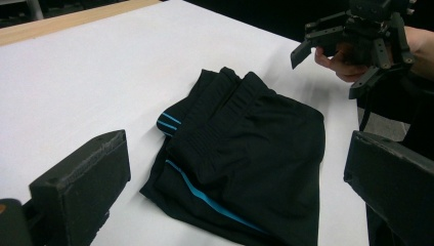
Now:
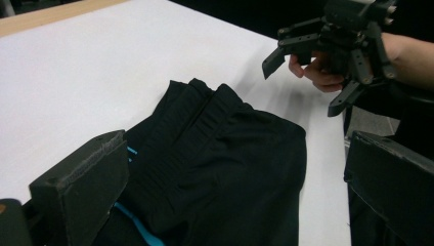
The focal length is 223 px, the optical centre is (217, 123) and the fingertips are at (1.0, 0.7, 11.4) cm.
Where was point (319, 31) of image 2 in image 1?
[344, 23]
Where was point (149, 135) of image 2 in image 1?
[190, 110]
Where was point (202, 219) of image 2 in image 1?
[238, 177]
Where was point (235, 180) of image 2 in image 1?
[263, 151]
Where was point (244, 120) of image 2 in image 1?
[269, 103]
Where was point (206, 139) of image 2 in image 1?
[236, 117]
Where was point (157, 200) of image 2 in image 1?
[201, 158]
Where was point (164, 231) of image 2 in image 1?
[208, 182]
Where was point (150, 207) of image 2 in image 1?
[197, 162]
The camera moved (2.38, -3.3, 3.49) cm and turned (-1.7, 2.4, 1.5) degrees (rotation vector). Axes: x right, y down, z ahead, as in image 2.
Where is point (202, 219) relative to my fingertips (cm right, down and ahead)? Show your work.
Match in image 1: (238, 177)
Lens distortion: small
Without the rotation = (238, 177) rotated by (1.7, -2.4, -1.5) degrees = (230, 169)
Parallax in y = 169 - 219 = -50 px
Pixels from centre = 169 - 123 = 46 px
Depth = (focal length * move down - pixels from centre * move ahead) / parallax = (223 * (-3.3) - 46 * 3.49) / (-50) = (-735.9 - 160.54) / (-50) = -896.44 / (-50) = 17.9 cm
Right of the camera = (x - centre x) * depth / focal length = (202 - 217) * 17.9 / 223 = -1.2 cm
Down from the camera = (y - centre y) * depth / focal length = (219 - 123) * 17.9 / 223 = 7.7 cm
Offset = (right, down, depth) - fingertips = (-1.2, 7.7, 17.9) - (1.0, 0.7, 11.4) = (-2.2, 7.0, 6.5) cm
Between the fingers? no
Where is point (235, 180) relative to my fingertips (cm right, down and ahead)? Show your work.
Match in image 1: (263, 151)
Lens distortion: small
Without the rotation = (263, 151) rotated by (1.7, -2.4, -1.5) degrees = (254, 143)
Parallax in y = 143 - 180 = -37 px
Pixels from centre = 143 - 123 = 20 px
Depth = (focal length * move down - pixels from centre * move ahead) / parallax = (223 * (-3.3) - 20 * 3.49) / (-37) = (-735.9 - 69.8) / (-37) = -805.7 / (-37) = 21.8 cm
Right of the camera = (x - centre x) * depth / focal length = (235 - 217) * 21.8 / 223 = 1.8 cm
Down from the camera = (y - centre y) * depth / focal length = (180 - 123) * 21.8 / 223 = 5.6 cm
Offset = (right, down, depth) - fingertips = (1.8, 5.6, 21.8) - (1.0, 0.7, 11.4) = (0.8, 4.9, 10.4) cm
Between the fingers? no
